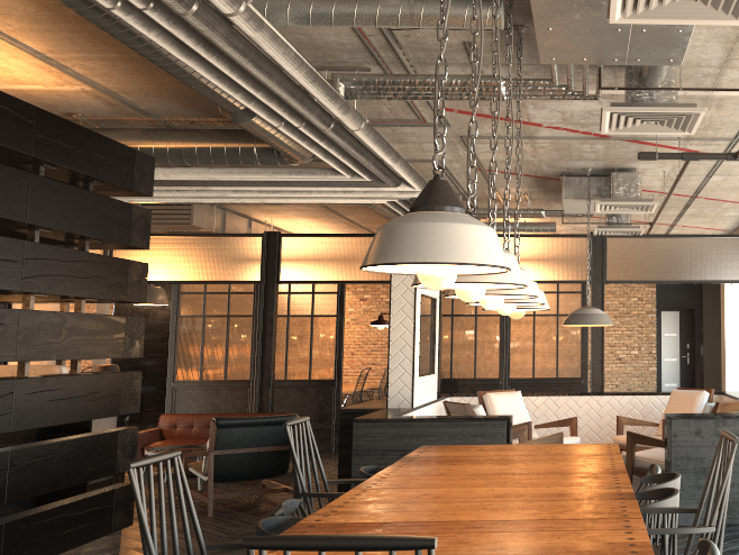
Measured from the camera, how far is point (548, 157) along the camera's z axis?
8.54 meters

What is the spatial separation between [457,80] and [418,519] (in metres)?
2.96

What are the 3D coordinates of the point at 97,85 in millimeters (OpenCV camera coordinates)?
(-1721, -1279, 6902)

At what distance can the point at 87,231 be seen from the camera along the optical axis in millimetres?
6644

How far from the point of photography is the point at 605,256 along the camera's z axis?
36.6ft

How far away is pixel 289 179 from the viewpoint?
26.6 ft

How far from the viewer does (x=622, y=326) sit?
1567 cm

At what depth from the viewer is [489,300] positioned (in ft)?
11.8

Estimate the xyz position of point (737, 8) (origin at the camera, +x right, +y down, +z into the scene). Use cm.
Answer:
(143, -108, 347)

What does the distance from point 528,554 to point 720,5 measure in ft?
7.24

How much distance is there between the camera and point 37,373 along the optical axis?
7044mm

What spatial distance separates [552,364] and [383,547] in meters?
10.8

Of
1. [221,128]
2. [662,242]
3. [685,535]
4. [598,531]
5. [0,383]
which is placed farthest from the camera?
[662,242]

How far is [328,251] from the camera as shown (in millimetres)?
11948

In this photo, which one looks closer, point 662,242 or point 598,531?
point 598,531

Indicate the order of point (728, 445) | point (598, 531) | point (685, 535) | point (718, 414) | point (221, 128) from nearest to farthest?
point (598, 531), point (728, 445), point (685, 535), point (718, 414), point (221, 128)

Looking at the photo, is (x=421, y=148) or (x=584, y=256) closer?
(x=421, y=148)

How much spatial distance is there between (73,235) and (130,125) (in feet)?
5.81

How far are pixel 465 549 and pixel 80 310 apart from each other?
463 centimetres

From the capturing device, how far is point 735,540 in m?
6.19

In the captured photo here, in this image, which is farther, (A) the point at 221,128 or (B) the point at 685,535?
(A) the point at 221,128

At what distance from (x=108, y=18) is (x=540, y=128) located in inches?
147

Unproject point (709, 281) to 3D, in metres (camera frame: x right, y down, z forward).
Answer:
(4.07, 0.07, 10.85)
